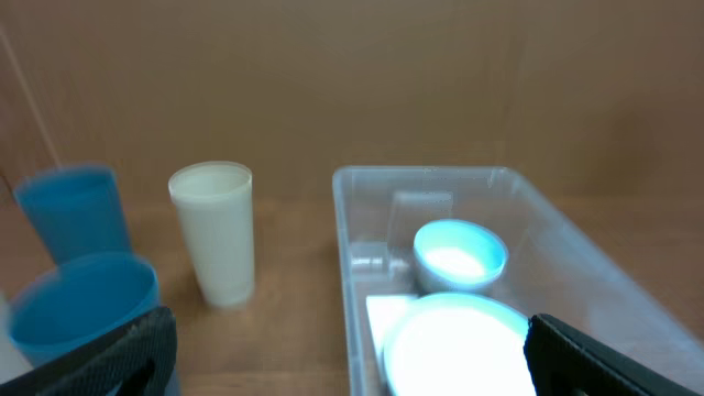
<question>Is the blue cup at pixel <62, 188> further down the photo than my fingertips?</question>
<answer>No.</answer>
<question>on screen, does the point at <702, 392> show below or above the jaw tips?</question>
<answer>Below.</answer>
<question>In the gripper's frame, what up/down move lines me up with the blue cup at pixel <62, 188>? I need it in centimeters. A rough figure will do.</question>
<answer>down by 9</answer>
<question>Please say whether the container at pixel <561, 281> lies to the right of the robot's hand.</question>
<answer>Yes.</answer>
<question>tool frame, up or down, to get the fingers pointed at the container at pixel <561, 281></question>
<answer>down</answer>
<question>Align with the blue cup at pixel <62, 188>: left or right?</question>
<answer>left</answer>
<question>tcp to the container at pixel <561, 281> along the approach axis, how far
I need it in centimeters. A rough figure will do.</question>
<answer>27</answer>
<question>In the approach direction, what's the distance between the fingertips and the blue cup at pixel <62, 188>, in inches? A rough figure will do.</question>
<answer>11</answer>
